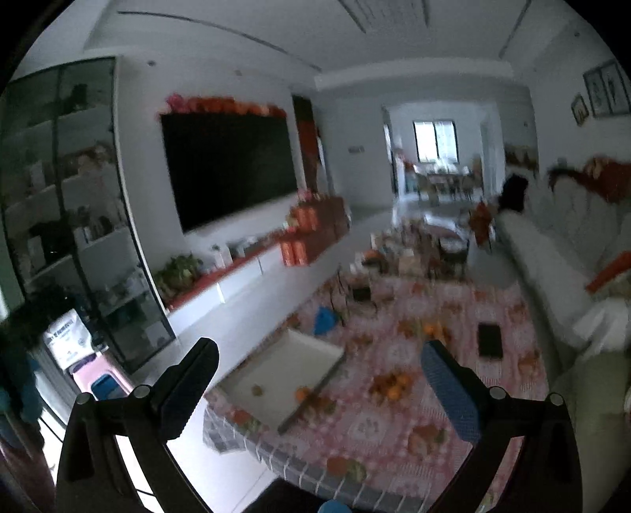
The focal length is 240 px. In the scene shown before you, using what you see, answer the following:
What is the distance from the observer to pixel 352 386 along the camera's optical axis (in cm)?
52.4

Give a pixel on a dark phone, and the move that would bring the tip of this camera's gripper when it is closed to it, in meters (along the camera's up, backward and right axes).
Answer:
[490, 340], offset (-0.161, -0.407, 0.480)

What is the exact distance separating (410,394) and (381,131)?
4.907m

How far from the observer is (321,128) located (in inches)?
179.58

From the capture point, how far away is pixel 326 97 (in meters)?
3.543

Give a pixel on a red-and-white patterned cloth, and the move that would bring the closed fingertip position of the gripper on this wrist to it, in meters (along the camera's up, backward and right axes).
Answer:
(434, 414), offset (-0.266, -0.273, 0.242)

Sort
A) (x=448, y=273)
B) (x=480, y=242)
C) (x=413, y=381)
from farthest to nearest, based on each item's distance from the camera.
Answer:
(x=480, y=242) → (x=448, y=273) → (x=413, y=381)

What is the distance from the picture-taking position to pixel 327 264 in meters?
2.600

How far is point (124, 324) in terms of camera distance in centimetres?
121.2

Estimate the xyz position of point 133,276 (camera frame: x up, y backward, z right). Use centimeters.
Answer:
(-4.3, -130.5, -125.0)

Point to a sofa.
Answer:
(552, 268)

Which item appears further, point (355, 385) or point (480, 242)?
point (480, 242)

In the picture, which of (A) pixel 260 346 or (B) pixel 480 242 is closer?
(A) pixel 260 346

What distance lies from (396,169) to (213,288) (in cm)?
476.2

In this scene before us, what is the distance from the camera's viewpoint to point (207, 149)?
1.826 m

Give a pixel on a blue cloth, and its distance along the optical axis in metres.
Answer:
(325, 319), 0.769 metres

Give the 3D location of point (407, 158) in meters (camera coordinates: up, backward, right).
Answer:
(2.543, -4.919, 2.062)

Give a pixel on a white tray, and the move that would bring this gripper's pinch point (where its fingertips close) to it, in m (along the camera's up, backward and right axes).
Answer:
(284, 379), offset (-0.239, -0.439, -0.086)

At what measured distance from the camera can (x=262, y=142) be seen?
2.450 meters

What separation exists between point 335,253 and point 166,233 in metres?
1.845

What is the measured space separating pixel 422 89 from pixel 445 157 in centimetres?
185.8

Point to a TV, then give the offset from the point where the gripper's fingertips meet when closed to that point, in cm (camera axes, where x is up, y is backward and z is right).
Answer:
[228,165], offset (103.2, -195.4, -85.4)

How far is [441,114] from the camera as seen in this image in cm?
415.4
